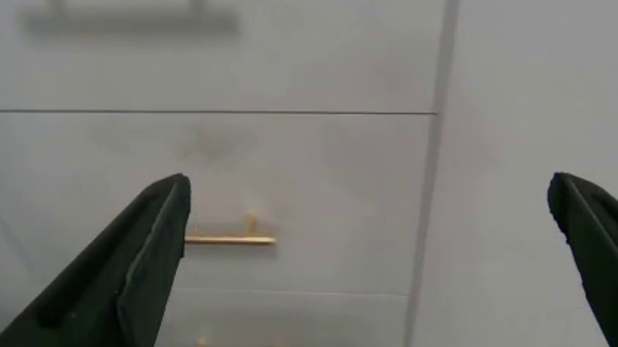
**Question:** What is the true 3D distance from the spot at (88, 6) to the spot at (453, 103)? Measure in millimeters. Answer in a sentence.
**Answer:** The segment joining the spot at (88, 6) and the spot at (453, 103) has a length of 234 mm.

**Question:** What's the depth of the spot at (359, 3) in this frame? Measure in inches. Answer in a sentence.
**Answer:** The spot at (359, 3) is at a depth of 10.9 in.

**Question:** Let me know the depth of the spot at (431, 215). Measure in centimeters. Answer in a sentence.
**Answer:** Measured from the camera, the spot at (431, 215) is 38.3 cm away.

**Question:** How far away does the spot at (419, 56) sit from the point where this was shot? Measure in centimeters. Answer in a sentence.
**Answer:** Looking through the camera, the spot at (419, 56) is about 29.4 cm away.

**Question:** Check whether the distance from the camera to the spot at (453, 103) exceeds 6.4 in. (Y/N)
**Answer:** Y

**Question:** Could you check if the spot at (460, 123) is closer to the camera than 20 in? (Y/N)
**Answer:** Y

